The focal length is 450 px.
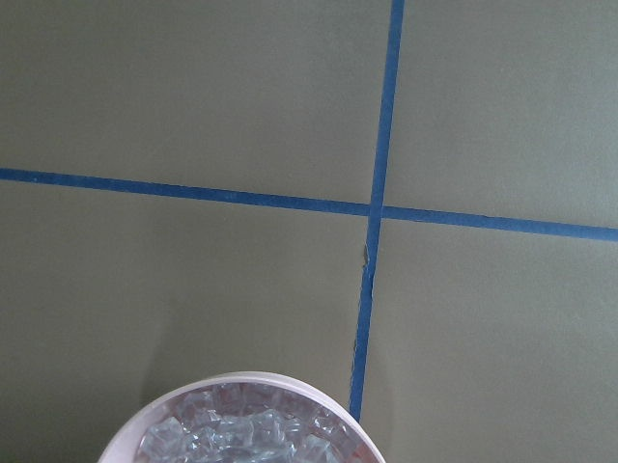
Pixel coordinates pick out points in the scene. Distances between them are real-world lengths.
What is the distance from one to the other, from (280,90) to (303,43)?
44 millimetres

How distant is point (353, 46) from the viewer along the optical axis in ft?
1.225

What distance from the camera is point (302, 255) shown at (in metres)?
0.372

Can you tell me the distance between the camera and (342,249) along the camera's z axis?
1.218 ft

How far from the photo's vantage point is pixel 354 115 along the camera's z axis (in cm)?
37.2

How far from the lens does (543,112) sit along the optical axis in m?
0.366

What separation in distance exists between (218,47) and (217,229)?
0.154m

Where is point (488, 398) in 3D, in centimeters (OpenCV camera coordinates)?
(14.5, 13.8, 36.4)

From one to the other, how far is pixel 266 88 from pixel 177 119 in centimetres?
8.1

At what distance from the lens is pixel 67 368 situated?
37.9cm

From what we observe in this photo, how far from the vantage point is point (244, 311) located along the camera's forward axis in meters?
0.374

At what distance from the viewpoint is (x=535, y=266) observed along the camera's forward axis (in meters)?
0.364

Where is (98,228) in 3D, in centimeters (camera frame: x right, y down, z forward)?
(-18.0, -0.2, 38.0)

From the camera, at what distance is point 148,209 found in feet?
1.242

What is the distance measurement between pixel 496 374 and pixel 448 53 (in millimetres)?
267

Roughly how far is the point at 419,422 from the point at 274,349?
0.133m

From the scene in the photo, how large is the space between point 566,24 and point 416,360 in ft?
0.994

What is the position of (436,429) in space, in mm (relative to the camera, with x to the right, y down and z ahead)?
(104, 164, 365)
